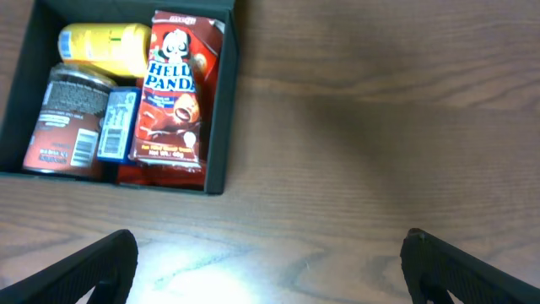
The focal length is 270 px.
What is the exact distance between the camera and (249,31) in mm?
347

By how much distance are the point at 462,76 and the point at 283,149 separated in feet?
0.80

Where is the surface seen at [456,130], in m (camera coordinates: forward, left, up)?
(0.327, -0.227, 0.024)

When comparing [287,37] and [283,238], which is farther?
[287,37]

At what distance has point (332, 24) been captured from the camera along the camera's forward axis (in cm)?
34.9

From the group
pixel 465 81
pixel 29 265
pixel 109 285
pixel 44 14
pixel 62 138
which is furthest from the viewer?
pixel 465 81

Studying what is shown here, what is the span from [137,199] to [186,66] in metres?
0.17

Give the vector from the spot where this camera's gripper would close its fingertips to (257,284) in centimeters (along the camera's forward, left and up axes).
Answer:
(20.5, 1.0, -11.2)

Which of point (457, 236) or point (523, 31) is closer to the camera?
point (457, 236)

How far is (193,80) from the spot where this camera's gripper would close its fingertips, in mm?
193

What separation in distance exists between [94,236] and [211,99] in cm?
20.9

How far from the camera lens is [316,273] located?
0.989 ft

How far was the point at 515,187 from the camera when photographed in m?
0.32

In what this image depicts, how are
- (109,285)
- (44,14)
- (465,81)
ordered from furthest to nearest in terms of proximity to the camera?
(465,81), (44,14), (109,285)

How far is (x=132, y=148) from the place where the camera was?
0.790 feet

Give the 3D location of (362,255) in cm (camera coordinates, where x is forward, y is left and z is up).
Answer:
(30.5, -10.6, -11.7)

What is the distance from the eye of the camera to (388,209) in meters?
0.31

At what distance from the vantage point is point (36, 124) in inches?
10.20

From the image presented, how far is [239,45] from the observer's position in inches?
13.47

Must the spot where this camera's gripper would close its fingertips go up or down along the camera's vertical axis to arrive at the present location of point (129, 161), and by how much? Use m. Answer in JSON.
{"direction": "up", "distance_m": 0.024}

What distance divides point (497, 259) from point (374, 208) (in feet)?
0.48

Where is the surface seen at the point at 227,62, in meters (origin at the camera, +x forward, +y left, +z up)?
(0.278, 0.041, 0.089)

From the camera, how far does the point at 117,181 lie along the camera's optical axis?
287 millimetres

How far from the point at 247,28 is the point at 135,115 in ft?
0.59

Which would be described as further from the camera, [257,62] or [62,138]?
[257,62]

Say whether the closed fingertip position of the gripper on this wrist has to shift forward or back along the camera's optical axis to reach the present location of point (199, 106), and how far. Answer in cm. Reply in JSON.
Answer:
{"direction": "forward", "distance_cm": 15.0}

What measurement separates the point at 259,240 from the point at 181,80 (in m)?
0.19
